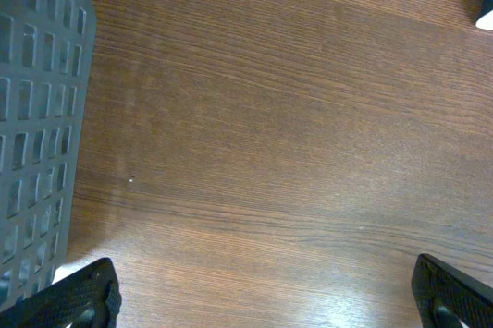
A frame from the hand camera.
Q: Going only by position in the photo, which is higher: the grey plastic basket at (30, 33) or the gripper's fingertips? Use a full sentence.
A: In the photo, the grey plastic basket at (30, 33) appears higher than the gripper's fingertips.
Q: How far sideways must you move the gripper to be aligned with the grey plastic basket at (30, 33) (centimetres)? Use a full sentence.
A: Centering the tool tip on the grey plastic basket at (30, 33) calls for a sideways translation of 16.7 cm left.
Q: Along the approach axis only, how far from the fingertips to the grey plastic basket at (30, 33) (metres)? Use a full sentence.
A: Along where the gripper points, the separation between its tips and the grey plastic basket at (30, 33) is 0.159 m.
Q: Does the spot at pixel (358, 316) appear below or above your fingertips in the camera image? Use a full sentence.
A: The spot at pixel (358, 316) appears below the fingertips in the camera image.
